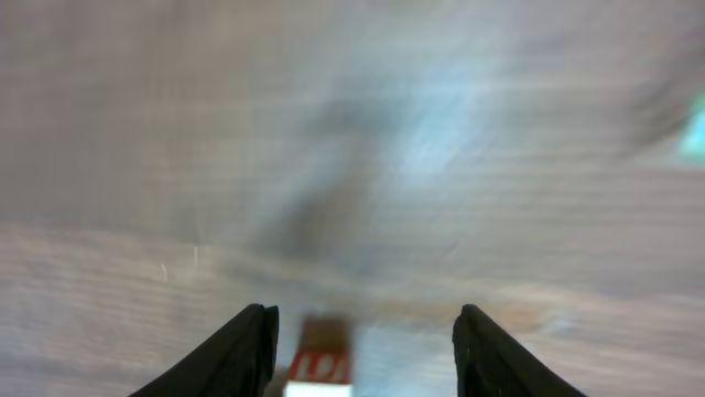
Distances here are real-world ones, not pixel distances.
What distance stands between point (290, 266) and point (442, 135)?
0.345 ft

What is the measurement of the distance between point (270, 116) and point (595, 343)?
211 mm

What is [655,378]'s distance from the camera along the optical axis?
19.1cm

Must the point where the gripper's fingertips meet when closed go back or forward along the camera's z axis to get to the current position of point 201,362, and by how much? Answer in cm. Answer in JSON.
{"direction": "back", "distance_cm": 2.9}

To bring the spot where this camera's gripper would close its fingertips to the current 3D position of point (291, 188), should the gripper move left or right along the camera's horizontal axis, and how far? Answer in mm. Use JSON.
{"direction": "left", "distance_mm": 32}

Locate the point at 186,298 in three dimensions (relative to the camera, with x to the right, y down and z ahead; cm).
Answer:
(-9.1, 5.4, 19.4)

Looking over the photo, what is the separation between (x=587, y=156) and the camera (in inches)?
7.19

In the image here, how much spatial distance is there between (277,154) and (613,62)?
17.7cm

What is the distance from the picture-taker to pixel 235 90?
0.185m

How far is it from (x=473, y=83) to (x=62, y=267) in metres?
0.241

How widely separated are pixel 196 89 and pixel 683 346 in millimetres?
291

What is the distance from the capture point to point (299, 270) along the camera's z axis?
0.191 metres

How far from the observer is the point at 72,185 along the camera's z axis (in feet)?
0.626

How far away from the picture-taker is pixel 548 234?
0.187 m

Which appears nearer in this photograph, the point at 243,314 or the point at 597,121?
the point at 243,314

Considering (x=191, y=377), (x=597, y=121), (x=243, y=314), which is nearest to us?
(x=191, y=377)

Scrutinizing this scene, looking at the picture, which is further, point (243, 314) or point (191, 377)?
point (243, 314)

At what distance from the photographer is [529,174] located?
184mm

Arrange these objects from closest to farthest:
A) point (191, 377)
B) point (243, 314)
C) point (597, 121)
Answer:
point (191, 377)
point (243, 314)
point (597, 121)

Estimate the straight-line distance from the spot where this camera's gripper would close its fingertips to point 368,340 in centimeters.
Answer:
10.7

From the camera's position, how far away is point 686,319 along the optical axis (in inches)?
7.41

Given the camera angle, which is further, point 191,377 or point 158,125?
point 158,125

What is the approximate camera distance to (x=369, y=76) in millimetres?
183

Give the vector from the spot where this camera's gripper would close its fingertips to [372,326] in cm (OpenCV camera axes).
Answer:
(1.1, 3.5, 9.8)

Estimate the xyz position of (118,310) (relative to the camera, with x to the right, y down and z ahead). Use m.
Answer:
(-0.130, 0.061, 0.195)

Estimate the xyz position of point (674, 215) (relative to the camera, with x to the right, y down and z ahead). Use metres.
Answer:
(0.167, 0.008, 0.184)

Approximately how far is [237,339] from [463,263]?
0.140 metres
